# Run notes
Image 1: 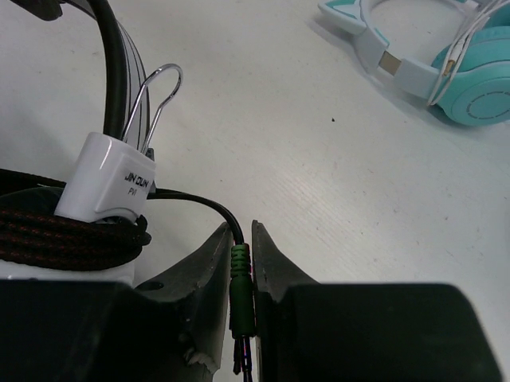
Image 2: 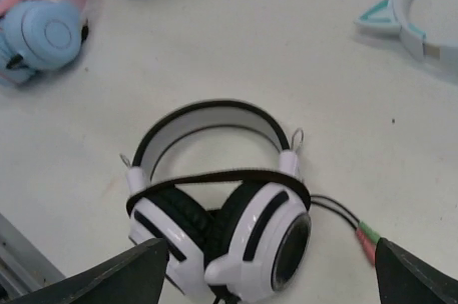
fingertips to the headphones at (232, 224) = 13 centimeters
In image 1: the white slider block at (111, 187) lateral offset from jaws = Left: 5 centimeters
